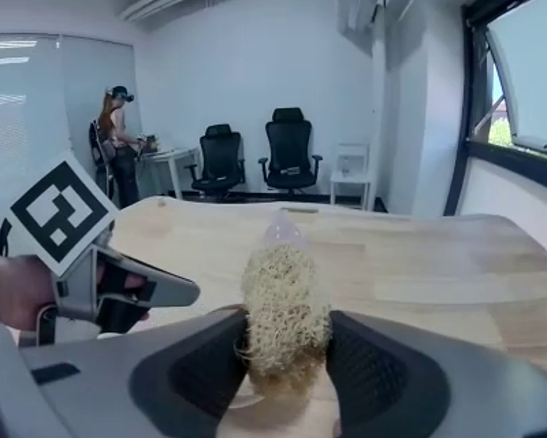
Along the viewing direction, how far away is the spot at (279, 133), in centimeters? 224.3 centimeters
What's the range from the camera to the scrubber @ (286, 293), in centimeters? 10.3 centimeters
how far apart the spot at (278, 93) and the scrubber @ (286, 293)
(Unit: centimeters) 255.4 centimeters
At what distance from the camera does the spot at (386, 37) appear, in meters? 1.362 meters
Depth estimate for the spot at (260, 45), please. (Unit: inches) 78.0 inches
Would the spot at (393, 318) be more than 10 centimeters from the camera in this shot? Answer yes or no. Yes
